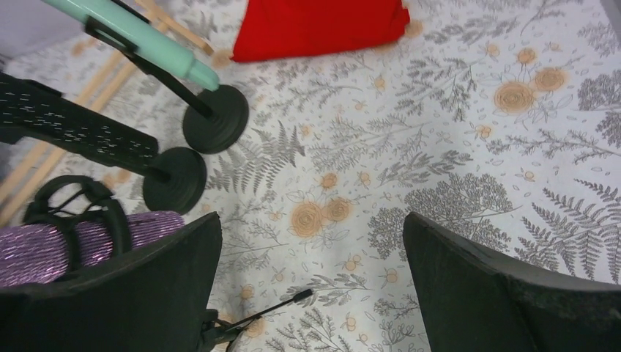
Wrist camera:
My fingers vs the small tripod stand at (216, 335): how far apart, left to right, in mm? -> left 95 mm
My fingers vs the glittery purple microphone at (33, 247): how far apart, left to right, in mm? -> left 164 mm
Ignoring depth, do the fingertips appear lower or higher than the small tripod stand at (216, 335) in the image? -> higher
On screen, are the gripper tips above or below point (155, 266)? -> above
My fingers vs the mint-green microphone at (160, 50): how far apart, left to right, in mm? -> left 155 mm
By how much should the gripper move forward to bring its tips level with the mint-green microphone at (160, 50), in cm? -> 22 cm
